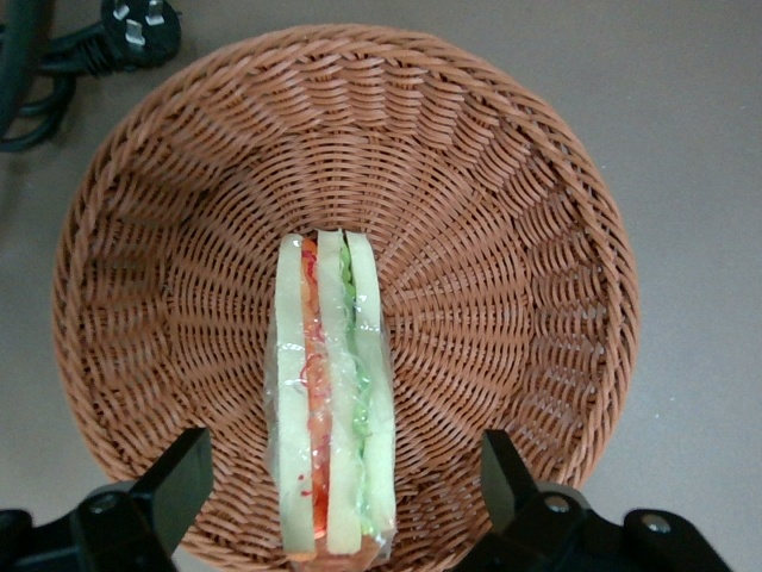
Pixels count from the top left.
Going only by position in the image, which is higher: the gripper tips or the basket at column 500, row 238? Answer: In the image, the basket at column 500, row 238 appears higher than the gripper tips.
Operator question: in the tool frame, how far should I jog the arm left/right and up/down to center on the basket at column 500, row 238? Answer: Move the gripper 7.9 cm right and 6.5 cm up.
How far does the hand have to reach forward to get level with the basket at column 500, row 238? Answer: 11.0 cm along the approach axis.
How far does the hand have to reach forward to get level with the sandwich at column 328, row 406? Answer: 2.8 cm along the approach axis.
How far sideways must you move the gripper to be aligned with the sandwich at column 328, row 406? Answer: Roughly 1.1 cm left.
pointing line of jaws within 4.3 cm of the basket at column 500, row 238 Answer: no
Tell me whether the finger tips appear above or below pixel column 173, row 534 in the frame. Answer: The finger tips appear above pixel column 173, row 534 in the frame.
